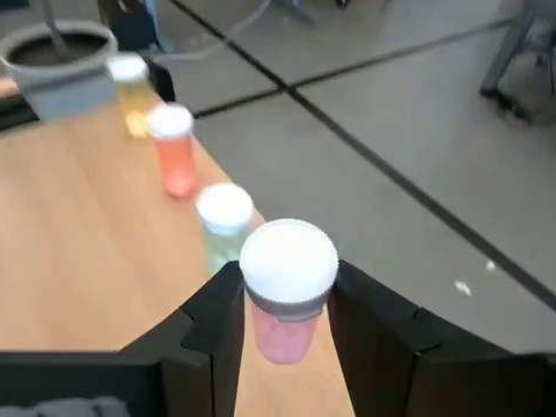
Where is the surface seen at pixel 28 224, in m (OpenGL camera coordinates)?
(-0.168, -0.010, -0.237)

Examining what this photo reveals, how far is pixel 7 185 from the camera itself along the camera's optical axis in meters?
0.258

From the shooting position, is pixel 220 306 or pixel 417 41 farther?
pixel 417 41

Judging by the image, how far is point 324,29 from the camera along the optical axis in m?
2.902

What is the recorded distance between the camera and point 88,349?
18.7 cm

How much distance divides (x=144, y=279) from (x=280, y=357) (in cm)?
12.0

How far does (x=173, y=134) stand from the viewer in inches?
8.77

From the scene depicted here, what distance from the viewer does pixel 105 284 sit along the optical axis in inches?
8.40

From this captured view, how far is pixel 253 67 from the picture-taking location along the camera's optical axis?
2.450 m

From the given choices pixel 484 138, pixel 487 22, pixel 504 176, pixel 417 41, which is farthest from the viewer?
pixel 487 22

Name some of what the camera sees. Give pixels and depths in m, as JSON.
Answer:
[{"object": "pink bottle", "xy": [287, 289], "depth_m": 0.098}]

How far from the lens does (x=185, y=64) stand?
244.0cm

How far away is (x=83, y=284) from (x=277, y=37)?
2.879 meters

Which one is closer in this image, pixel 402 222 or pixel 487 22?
pixel 402 222

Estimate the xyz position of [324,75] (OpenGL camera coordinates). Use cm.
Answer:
(29.3, 84.8, -242.8)

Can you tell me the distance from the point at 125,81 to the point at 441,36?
125.65 inches

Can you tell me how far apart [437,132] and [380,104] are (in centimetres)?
35.8

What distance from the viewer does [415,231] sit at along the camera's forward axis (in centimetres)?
159.0
